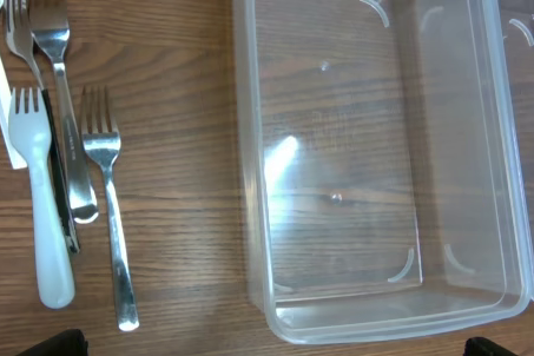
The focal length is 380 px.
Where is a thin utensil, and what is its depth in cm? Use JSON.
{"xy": [30, 122], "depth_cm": 26.4}
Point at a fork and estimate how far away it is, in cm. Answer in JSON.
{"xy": [100, 131], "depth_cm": 28.1}
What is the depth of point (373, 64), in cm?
36.3
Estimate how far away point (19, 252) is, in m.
0.261
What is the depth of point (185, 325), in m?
0.285
